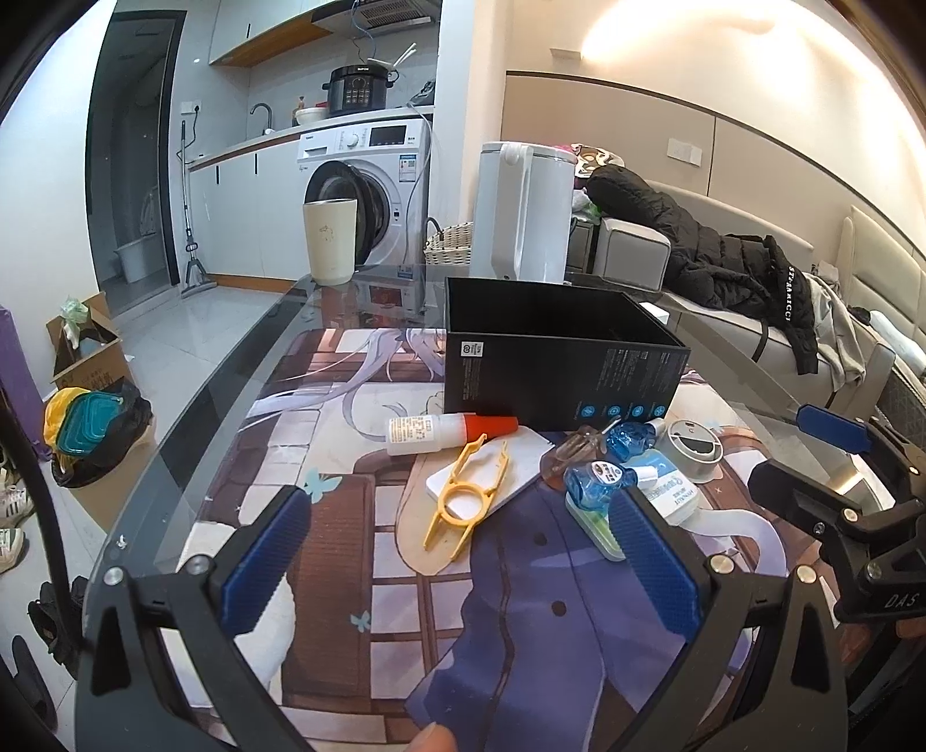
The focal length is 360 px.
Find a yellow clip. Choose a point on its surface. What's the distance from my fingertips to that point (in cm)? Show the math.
Where the fingertips would meet: at (460, 477), depth ≈ 13.1 cm
Yellow clip: at (451, 486), depth ≈ 18.4 cm
Ahead = object depth - fingertip depth = 18.4 - 13.1 = 5.3 cm
Right of the fingertips ≈ -0.5 cm
Down from the fingertips ≈ 2.0 cm
Distance = sqrt(ahead^2 + right^2 + down^2) = sqrt(5.3^2 + (-0.5)^2 + 2.0^2) = 5.7 cm
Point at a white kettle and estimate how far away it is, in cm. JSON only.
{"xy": [522, 217], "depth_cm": 38.7}
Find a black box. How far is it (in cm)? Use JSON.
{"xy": [554, 356], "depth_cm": 21.4}
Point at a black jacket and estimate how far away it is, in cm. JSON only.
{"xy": [744, 275], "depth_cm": 84.6}
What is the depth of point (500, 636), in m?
0.126
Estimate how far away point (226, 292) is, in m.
1.782
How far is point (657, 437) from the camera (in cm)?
23.3
